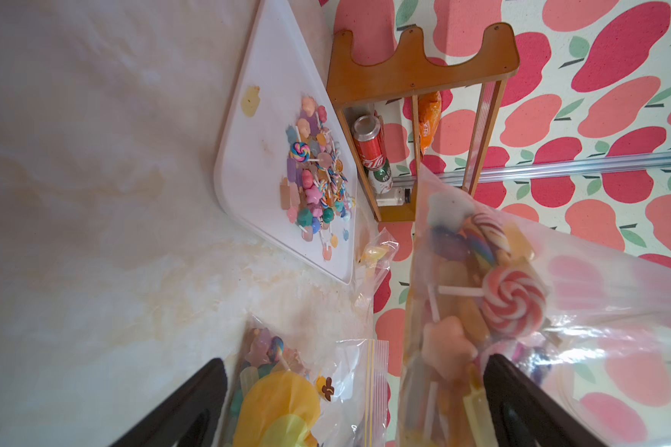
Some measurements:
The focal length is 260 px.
> In the eye-in-hand camera, how far vertically is the ziploc bag @ (626, 375) from the gripper's approach line?
Move 15 millimeters down.
> is the white tray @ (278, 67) left of the jaws
yep
> If I want the jaws centered on the white tray vertically in the wrist view, how far up or down do I go?
Jog 106 millimeters up.
> Is the gripper going to be short of the white tray even after moving 700 millimeters in the direction it points?
nope
> What lateral offset do the fingertips have to make up to be aligned with the ziploc bag @ (626, 375)?
From here, 118 millimeters right.
> what is distance of the ziploc bag @ (626, 375) to the camera
It's about 109 millimeters away.
